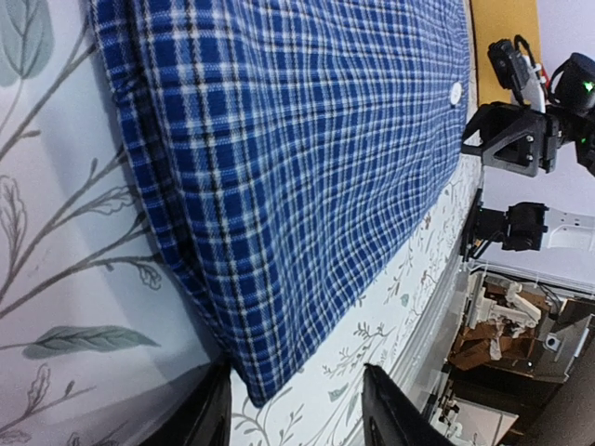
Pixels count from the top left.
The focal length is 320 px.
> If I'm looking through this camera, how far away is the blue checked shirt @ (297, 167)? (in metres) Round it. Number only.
0.08
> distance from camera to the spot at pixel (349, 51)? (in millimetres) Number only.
87
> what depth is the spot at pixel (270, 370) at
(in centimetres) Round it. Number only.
8
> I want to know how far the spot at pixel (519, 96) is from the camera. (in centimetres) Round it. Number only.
27
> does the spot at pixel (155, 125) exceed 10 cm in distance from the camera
no
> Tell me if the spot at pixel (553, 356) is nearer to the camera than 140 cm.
yes
